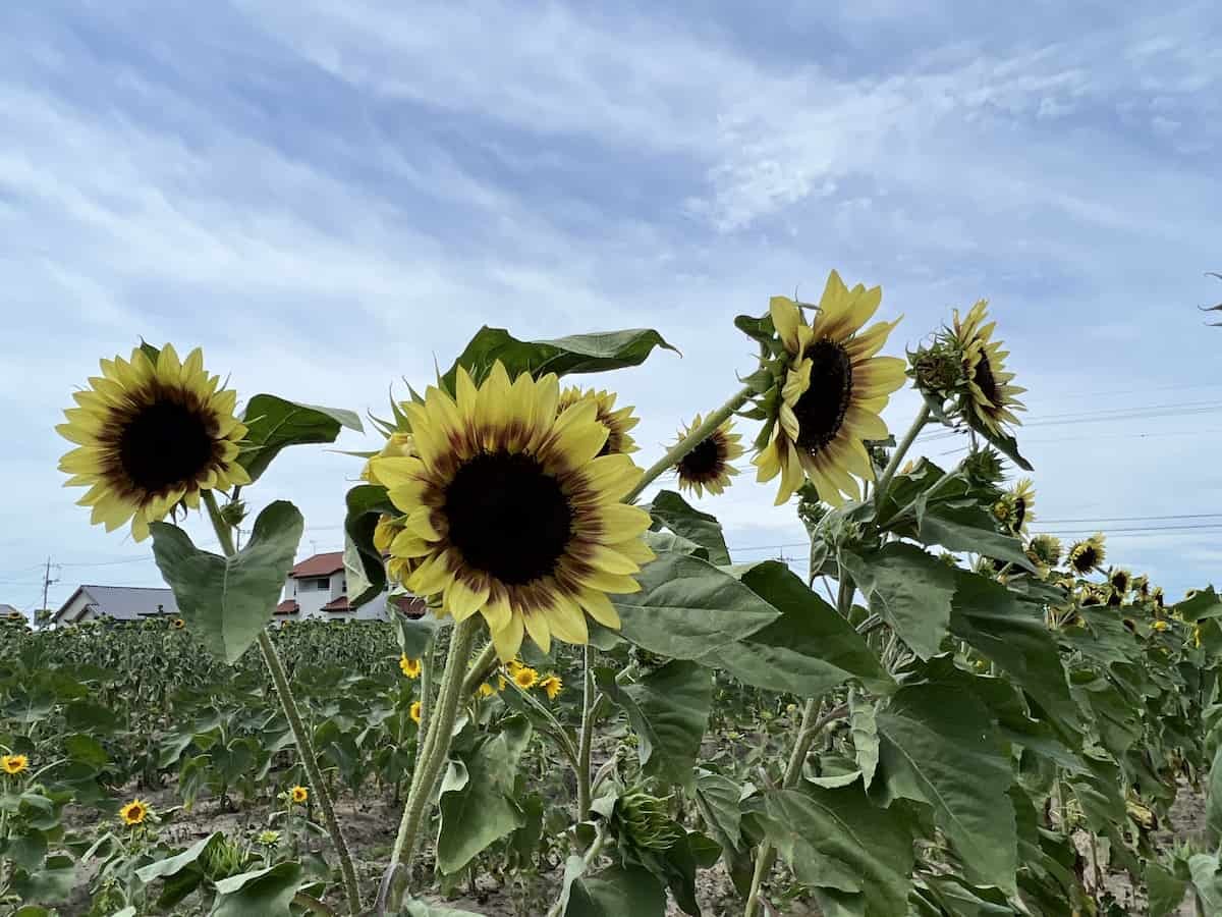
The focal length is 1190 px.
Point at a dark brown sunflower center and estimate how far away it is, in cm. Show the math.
Location: (508, 516)
Edges: (466, 463), (550, 573)
Size in the image = √((550 − 466)² + (573 − 463)²) = 138 px
True size ≈ 8.6 cm
Depth = focal length × true size / size in the image = 1190 × 8.6 / 138 = 74.2 cm
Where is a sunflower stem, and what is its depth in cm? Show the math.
Location: (435, 745)
Edges: (396, 906), (475, 615)
Size in the image = √((475 − 396)² + (906 − 615)²) = 302 px
True size ≈ 18.3 cm
Depth = focal length × true size / size in the image = 1190 × 18.3 / 302 = 72.1 cm
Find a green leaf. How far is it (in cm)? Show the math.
Location: (554, 355)
Edges: (441, 377), (673, 347)
Size in the image = √((673 − 441)² + (377 − 347)²) = 234 px
True size ≈ 14.7 cm
Depth = focal length × true size / size in the image = 1190 × 14.7 / 234 = 74.8 cm
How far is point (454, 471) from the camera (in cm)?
72.5
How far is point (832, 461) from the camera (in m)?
0.874
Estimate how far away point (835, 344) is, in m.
0.873
